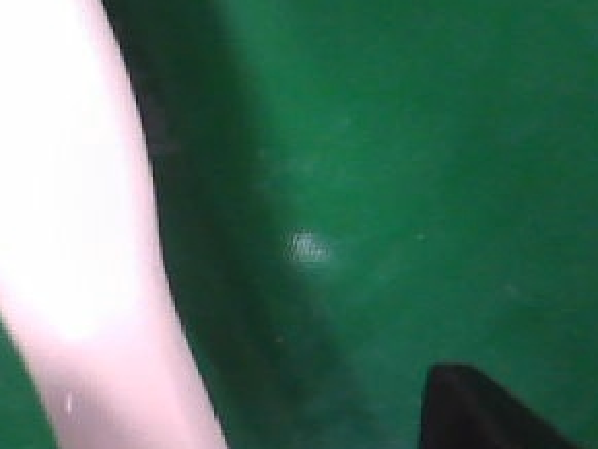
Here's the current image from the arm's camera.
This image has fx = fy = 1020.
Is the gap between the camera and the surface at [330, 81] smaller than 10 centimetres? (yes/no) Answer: No.
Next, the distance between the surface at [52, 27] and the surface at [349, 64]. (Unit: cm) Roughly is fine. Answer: 7 centimetres.
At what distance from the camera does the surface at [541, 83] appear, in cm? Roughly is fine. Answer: 22 centimetres.
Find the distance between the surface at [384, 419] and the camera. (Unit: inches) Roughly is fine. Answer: 9 inches.
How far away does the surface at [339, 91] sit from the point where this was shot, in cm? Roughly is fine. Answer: 22 centimetres.
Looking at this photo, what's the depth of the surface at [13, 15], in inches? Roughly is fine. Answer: 6 inches.
